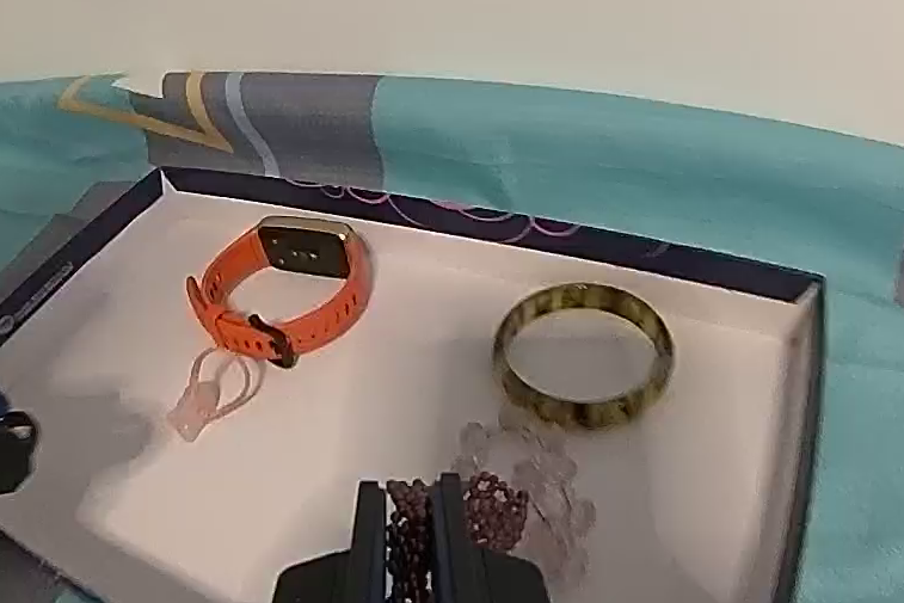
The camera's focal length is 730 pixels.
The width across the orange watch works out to 6.9 cm.
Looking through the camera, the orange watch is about 29.0 cm away.
